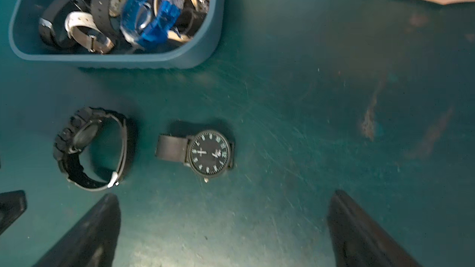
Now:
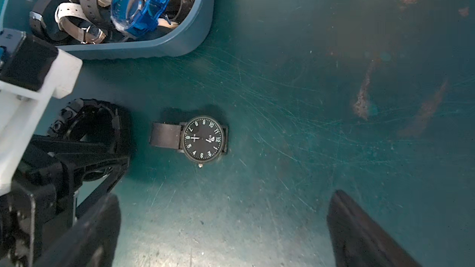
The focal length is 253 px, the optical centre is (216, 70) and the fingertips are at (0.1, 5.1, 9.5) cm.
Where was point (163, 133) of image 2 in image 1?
[169, 146]
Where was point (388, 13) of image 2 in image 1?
[395, 35]
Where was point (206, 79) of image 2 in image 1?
[213, 93]
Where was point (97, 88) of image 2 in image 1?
[104, 97]
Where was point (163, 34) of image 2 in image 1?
[173, 48]
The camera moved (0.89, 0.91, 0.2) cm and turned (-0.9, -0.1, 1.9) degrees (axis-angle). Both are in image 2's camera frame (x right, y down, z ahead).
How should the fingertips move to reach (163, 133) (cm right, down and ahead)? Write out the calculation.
Same point in image 1: (169, 146)
Lens distortion: small, but non-square pixels can throw off triangulation
Depth by eye ≈ 24.4 cm
Right of the camera ≈ -5.1 cm
Down from the camera ≈ 5.7 cm
From the fingertips = (right, down, depth) - fingertips = (-5.1, 5.7, 24.4) - (0.1, 5.1, 9.5) = (-5.2, 0.6, 14.9) cm
Between the fingers? no
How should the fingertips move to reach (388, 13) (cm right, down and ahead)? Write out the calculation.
Same point in image 1: (395, 35)
Lens distortion: small, but non-square pixels can throw off triangulation
Depth by eye ≈ 23.7 cm
Right of the camera ≈ 16.1 cm
Down from the camera ≈ -4.9 cm
From the fingertips = (right, down, depth) - fingertips = (16.1, -4.9, 23.7) - (0.1, 5.1, 9.5) = (16.0, -10.0, 14.2) cm
Between the fingers? no
